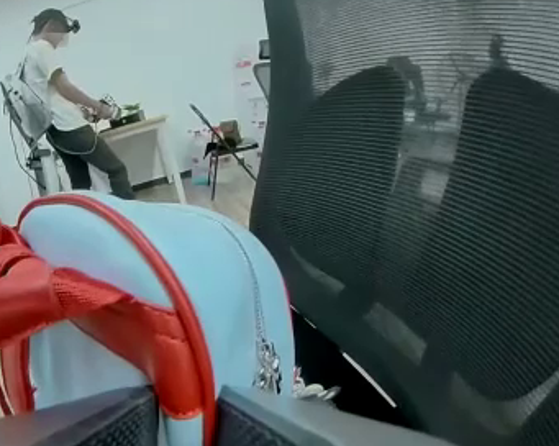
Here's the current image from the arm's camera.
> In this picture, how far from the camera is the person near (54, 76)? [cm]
The depth is 90.6 cm.
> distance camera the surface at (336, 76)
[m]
0.268 m, roughly.
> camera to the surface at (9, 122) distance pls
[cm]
Around 146.7 cm.
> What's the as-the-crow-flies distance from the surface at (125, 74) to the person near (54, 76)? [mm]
It comes to 1300 mm.
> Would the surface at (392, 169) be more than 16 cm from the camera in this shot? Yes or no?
Yes.
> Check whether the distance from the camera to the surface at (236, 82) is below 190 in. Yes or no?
Yes.
